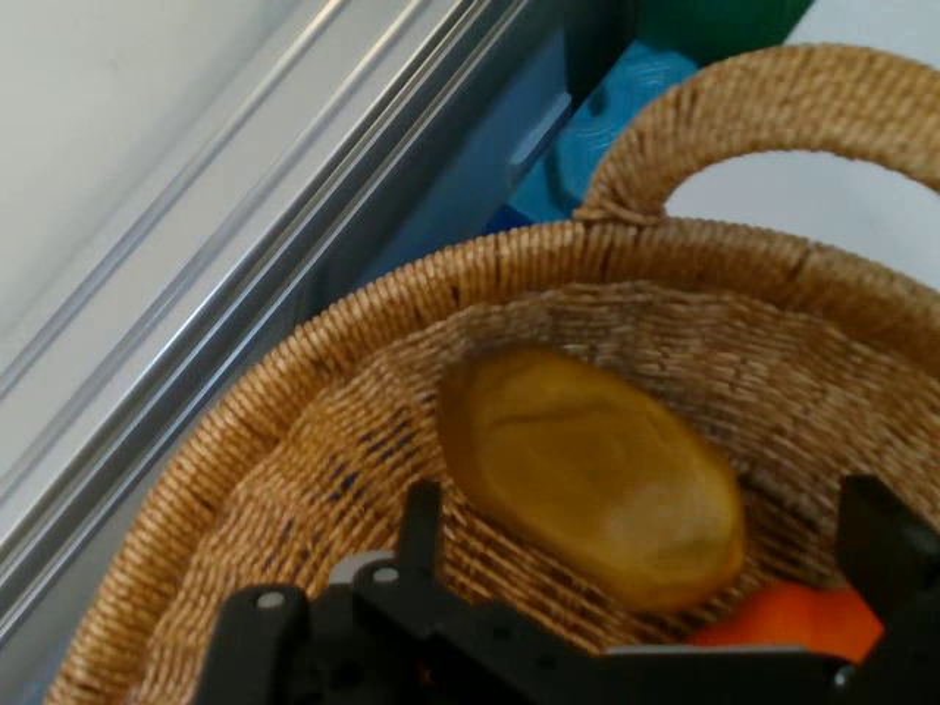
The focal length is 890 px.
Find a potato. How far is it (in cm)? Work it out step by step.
Position in the image: (588, 479)
Edge pixels: (448, 373), (739, 573)
Size in the image = sqrt((739 - 448)^2 + (573 - 373)^2) = 353 px
Real size: about 9.1 cm
Depth = focal length * real size / size in the image = 890 * 9.1 / 353 = 22.9 cm
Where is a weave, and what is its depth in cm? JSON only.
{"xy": [293, 426], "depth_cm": 23.8}
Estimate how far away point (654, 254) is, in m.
0.225
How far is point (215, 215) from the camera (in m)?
0.363
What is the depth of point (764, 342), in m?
0.249
